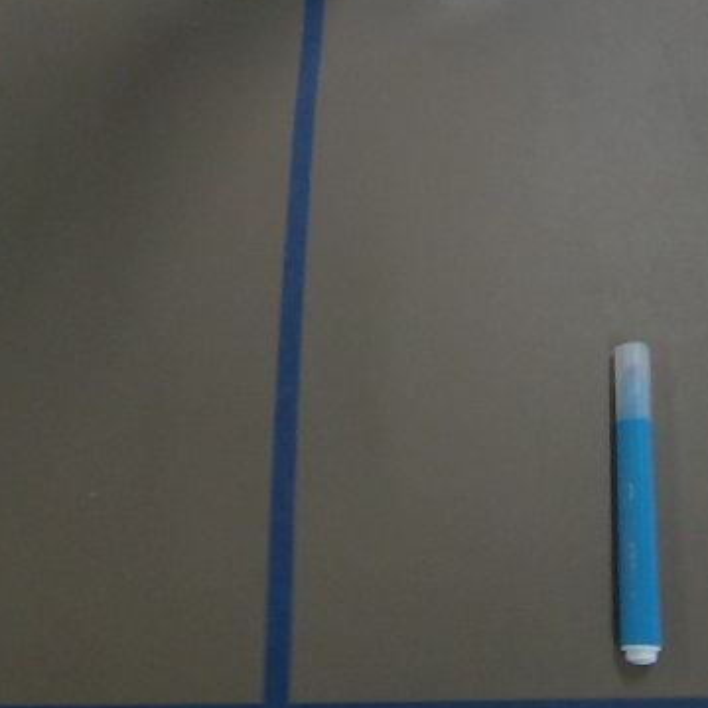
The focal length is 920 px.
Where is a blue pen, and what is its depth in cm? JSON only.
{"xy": [632, 361], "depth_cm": 41.6}
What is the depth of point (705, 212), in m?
0.452
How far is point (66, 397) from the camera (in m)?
0.407
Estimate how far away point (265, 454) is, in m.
0.401
